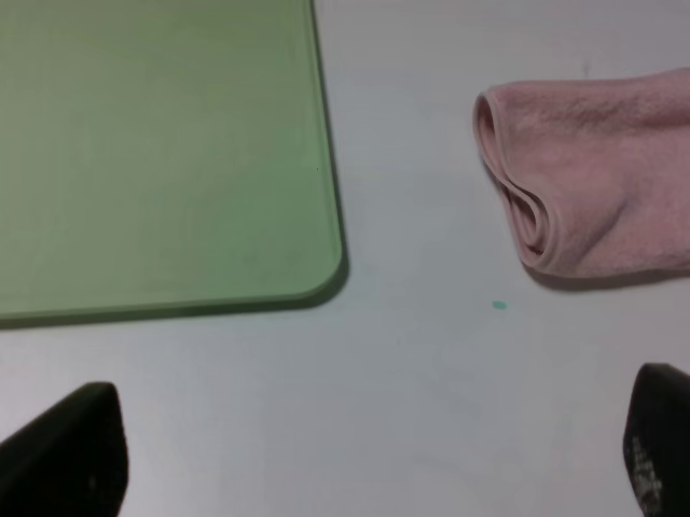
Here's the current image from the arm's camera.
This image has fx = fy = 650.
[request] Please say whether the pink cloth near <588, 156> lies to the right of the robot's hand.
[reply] Yes.
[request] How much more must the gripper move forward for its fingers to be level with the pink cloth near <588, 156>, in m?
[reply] Approx. 0.361 m.
